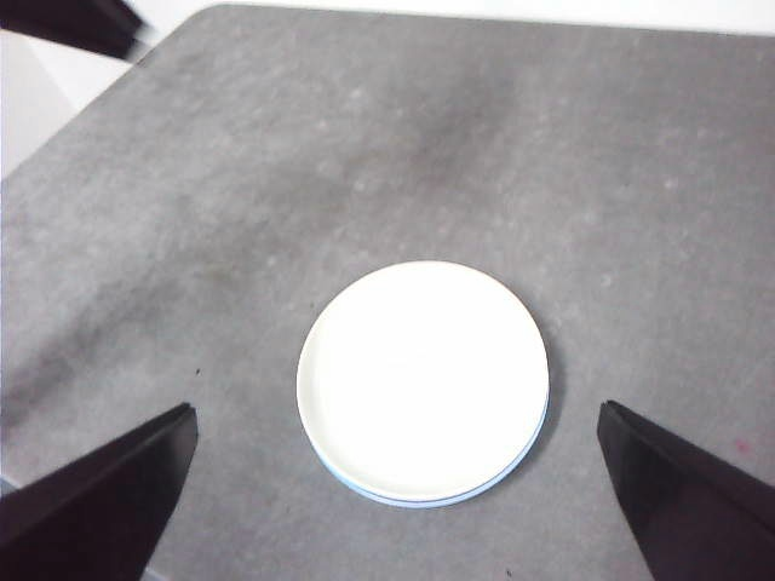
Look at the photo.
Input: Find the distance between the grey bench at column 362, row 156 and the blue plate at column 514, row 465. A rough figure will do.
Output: approximately 40 cm
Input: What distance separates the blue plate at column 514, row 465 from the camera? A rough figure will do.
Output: approximately 40 cm
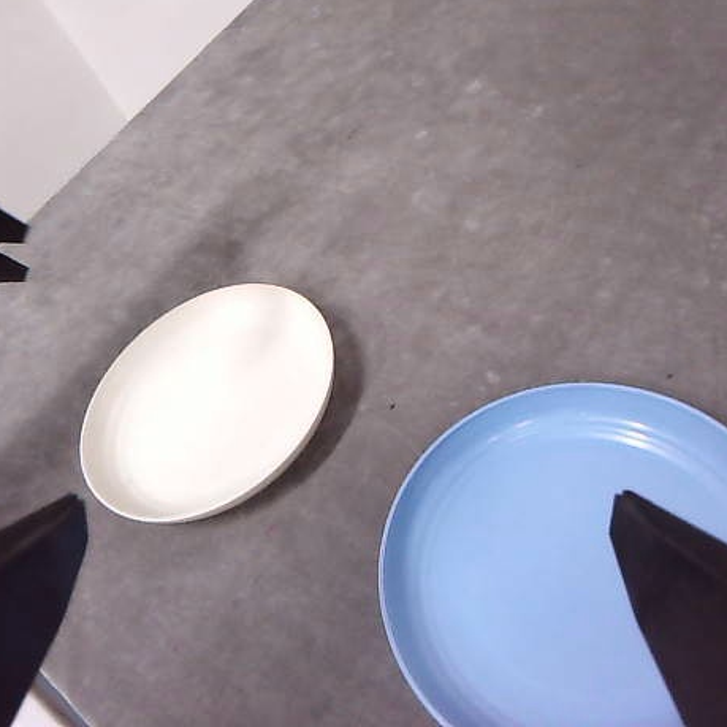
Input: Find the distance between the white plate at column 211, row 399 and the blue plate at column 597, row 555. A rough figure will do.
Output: approximately 29 cm
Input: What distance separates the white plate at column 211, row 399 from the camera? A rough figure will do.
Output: approximately 53 cm
